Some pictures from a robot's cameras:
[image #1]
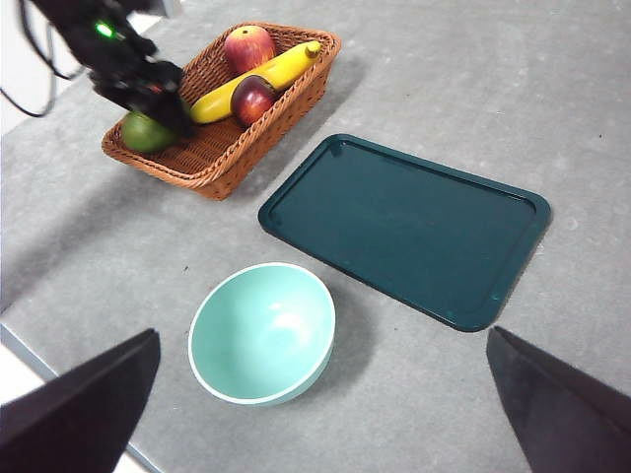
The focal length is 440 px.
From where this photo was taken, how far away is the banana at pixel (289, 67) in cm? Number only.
56.4
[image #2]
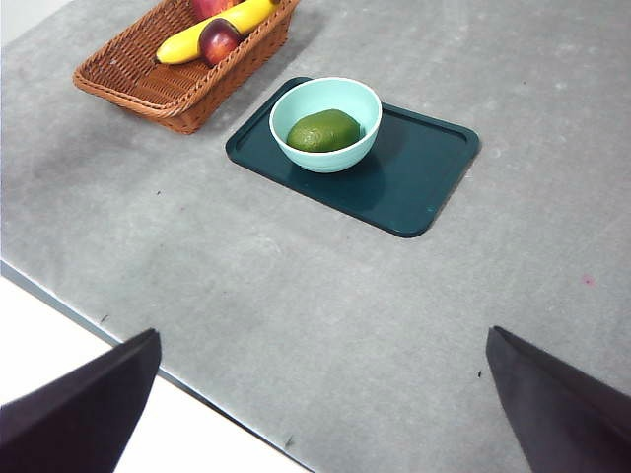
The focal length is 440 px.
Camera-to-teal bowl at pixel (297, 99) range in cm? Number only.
50.4
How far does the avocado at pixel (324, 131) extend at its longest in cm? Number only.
7.9
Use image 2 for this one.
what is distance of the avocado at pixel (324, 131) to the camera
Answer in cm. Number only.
46.8
